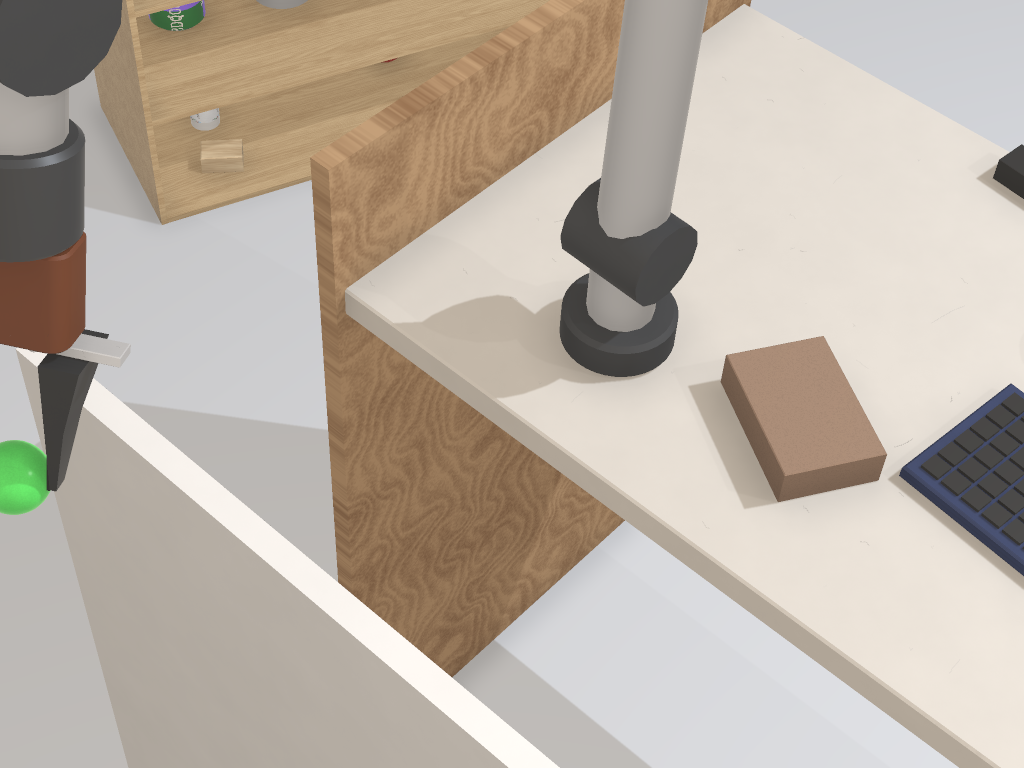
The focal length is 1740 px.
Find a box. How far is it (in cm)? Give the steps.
Position in the image: (802, 418)
Opposite edges: (769, 346), (837, 488)
Apparent size = sqrt((837 - 769)**2 + (488 - 346)**2) = 157 px
Physical size ~ 12.5 cm
Depth = focal length * physical size / apparent size = 1740 * 12.5 / 157 = 138.5 cm
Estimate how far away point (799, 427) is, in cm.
128.2
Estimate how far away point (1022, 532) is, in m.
1.248
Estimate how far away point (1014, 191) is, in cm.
150.4
